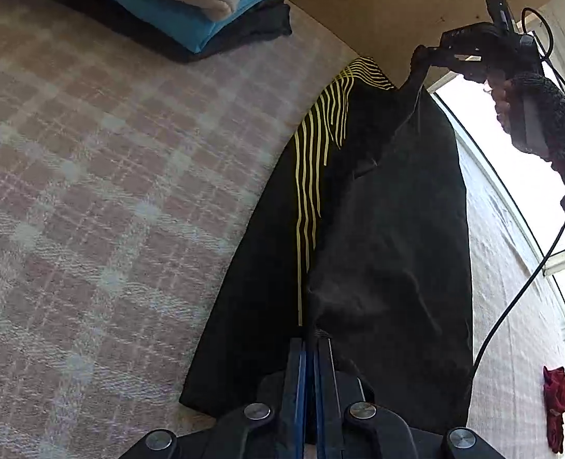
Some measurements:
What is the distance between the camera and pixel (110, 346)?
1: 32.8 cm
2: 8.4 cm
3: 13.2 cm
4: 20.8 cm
3: 13.2 cm
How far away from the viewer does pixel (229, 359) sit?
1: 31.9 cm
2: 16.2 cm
2: 16.2 cm
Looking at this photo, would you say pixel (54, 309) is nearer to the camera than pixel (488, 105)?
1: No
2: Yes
2: Yes
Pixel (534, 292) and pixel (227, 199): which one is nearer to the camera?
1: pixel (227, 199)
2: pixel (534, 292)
1: pixel (227, 199)
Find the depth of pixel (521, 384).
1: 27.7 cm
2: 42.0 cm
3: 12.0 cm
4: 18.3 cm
2: 42.0 cm
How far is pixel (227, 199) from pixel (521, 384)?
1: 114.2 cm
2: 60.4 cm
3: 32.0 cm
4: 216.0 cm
2: 60.4 cm
